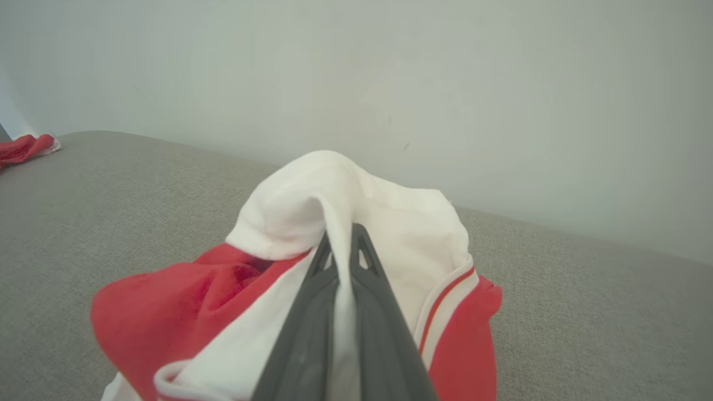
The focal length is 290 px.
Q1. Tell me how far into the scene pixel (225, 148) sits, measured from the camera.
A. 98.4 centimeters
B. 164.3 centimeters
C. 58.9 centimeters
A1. C.

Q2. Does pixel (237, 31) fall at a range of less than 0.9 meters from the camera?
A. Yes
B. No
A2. A.

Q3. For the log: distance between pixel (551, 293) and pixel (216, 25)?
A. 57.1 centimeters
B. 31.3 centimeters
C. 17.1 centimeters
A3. A.

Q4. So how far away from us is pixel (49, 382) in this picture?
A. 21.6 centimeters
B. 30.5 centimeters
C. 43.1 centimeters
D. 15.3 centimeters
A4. D.

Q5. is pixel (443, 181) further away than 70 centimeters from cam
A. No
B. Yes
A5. A.

